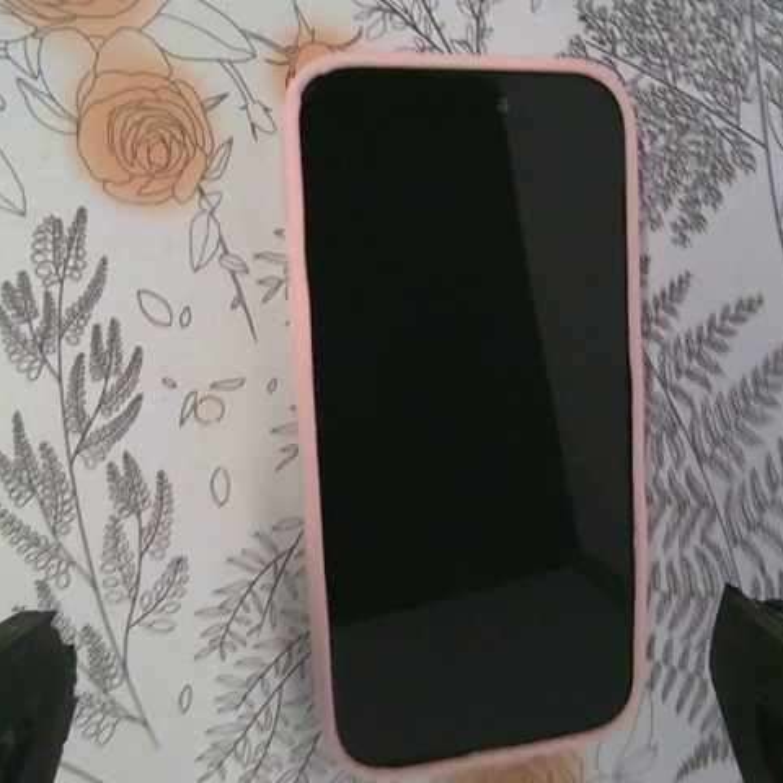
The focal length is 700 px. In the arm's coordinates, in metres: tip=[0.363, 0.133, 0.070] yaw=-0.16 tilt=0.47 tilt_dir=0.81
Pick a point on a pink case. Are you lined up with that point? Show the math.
Pink case: pixel (503, 64)
Where the gripper would land: (342, 549)
Offset right in the picture: about 0.035 m
Offset up in the picture: about 0.099 m
Picture right, in the arm's axes = (cos(yaw), sin(yaw)) = (cos(-0.16), sin(-0.16)) = (0.987, -0.159)
Picture up, in the arm's axes = (-sin(yaw), cos(yaw)) = (0.159, 0.987)
Move = offset right * picture right + offset up * picture up = 0.035 * (0.987, -0.159) + 0.099 * (0.159, 0.987) = (0.050, 0.092) m
Target = tip + move = (0.363, 0.133) + (0.050, 0.092) = (0.413, 0.225) m
Distance to move = sqrt(0.050^2 + 0.092^2) = 0.105 m
Lined up (within 0.02 m)? 0.105 >= 0.02, so no
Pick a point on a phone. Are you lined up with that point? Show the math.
Phone: pixel (464, 172)
Where the gripper would land: (342, 549)
Offset right in the picture: about 0.026 m
Offset up in the picture: about 0.077 m
Picture right, in the arm's axes = (cos(yaw), sin(yaw)) = (cos(-0.16), sin(-0.16)) = (0.987, -0.159)
Picture up, in the arm's axes = (-sin(yaw), cos(yaw)) = (0.159, 0.987)
Move = offset right * picture right + offset up * picture up = 0.026 * (0.987, -0.159) + 0.077 * (0.159, 0.987) = (0.038, 0.072) m
Target = tip + move = (0.363, 0.133) + (0.038, 0.072) = (0.401, 0.205) m
Distance to move = sqrt(0.038^2 + 0.072^2) = 0.081 m
Lined up (within 0.02 m)? 0.081 >= 0.02, so no
